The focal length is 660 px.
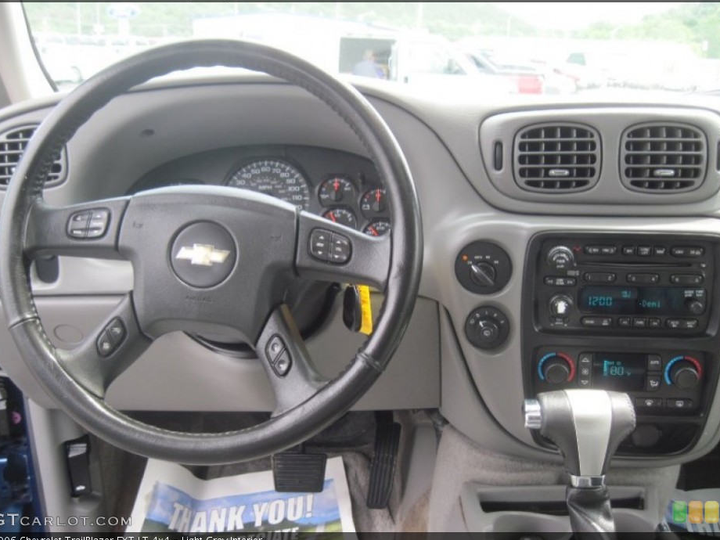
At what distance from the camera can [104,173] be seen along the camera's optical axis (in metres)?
1.29

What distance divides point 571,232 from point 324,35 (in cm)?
62

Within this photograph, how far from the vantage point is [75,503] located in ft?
4.98

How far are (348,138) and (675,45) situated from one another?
0.67 metres

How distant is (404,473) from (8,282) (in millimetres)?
1053

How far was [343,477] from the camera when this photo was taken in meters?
1.60

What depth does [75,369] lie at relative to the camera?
2.91 ft

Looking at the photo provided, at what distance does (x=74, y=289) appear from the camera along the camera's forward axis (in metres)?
1.24

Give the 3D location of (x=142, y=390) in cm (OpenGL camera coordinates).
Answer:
(-45, -25, -137)

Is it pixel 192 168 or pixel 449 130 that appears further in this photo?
pixel 192 168

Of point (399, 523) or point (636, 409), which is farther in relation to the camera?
point (399, 523)

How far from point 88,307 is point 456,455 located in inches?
31.2

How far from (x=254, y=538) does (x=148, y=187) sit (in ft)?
2.66

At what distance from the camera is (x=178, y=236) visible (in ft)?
3.05

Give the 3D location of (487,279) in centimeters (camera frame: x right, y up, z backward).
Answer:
(22, -2, -113)

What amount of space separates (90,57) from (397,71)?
25.0 inches

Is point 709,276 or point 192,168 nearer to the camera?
point 709,276

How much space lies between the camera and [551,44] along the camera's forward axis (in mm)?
1284

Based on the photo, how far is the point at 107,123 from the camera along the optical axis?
3.92 ft

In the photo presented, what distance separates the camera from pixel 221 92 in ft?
3.81

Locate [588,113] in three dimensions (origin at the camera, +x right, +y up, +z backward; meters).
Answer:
(0.39, 0.27, -1.12)
